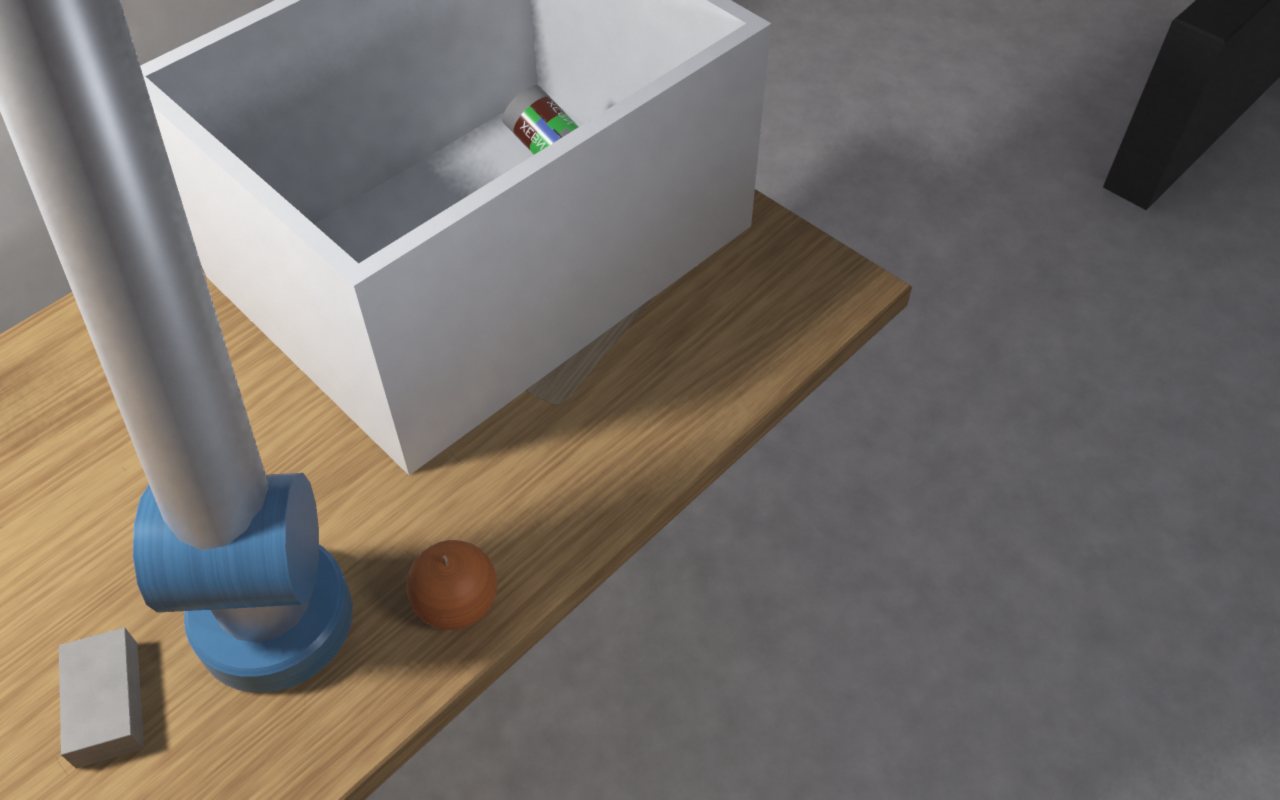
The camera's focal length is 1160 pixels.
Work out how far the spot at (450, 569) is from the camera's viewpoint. 80.3 cm
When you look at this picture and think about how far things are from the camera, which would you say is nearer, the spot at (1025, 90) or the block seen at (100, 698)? the block seen at (100, 698)
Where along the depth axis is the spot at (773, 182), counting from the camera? 211.3 cm
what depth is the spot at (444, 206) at 110.1 cm
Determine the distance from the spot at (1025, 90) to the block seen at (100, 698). 202.6 cm
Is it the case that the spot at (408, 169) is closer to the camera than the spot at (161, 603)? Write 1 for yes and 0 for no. 0
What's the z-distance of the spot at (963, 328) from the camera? 190.0 cm
